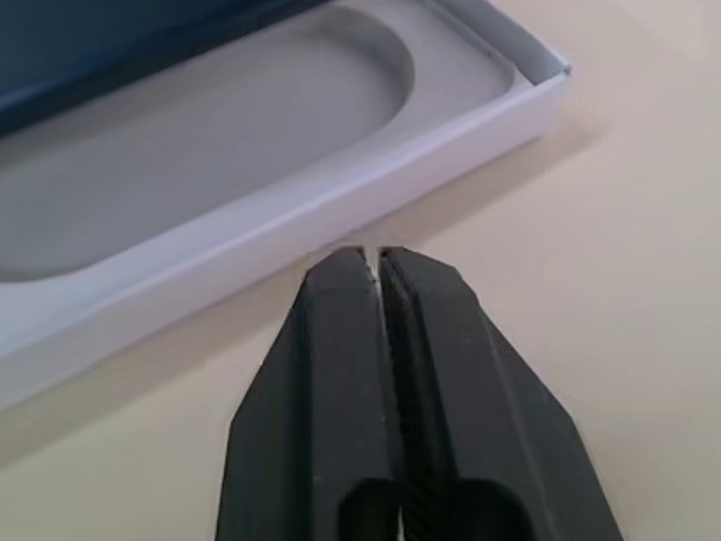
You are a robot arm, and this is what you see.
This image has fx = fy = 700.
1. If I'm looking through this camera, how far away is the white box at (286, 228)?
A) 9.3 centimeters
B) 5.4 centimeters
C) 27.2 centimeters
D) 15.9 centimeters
D) 15.9 centimeters
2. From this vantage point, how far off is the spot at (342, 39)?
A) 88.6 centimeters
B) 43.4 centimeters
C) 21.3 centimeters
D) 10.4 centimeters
C) 21.3 centimeters
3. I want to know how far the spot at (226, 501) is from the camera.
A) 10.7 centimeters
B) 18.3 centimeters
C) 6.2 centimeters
C) 6.2 centimeters
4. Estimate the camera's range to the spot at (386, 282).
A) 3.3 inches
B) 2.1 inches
A) 3.3 inches
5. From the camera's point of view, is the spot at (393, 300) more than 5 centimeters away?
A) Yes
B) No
A) Yes
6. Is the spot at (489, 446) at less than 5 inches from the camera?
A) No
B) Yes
B) Yes
